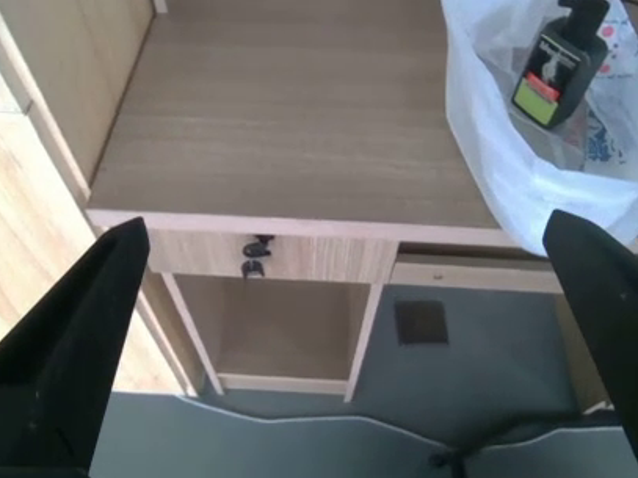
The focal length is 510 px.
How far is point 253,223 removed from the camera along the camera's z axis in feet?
1.692

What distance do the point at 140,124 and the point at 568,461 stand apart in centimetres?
105.7

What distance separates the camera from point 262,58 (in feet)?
2.130

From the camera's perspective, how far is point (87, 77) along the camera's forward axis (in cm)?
51.4

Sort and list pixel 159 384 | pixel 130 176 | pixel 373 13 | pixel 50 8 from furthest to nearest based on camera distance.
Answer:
1. pixel 159 384
2. pixel 373 13
3. pixel 130 176
4. pixel 50 8

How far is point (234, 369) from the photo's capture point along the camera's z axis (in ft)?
3.400

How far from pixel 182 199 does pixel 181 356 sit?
0.510m

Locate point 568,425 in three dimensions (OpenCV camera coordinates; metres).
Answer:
(0.530, 0.401, 1.133)

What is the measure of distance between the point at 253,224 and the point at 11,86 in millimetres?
235

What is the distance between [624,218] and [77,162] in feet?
1.707

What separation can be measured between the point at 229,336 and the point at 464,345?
547 millimetres

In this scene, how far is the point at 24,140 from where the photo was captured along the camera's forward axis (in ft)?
1.466

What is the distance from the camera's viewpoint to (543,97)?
0.579 metres

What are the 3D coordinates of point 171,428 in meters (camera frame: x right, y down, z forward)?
(-0.316, 0.404, 1.084)

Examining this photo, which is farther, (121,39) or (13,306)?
(13,306)

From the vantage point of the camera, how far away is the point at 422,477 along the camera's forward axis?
1056 mm

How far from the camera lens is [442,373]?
1185 mm

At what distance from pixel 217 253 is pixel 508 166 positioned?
0.315 metres

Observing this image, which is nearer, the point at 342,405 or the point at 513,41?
the point at 513,41

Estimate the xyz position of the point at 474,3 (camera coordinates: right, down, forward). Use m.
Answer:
(0.174, -0.266, 0.607)

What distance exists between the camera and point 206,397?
1.127 meters

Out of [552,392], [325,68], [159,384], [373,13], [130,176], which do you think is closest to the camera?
[130,176]

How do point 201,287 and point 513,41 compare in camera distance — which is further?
point 201,287
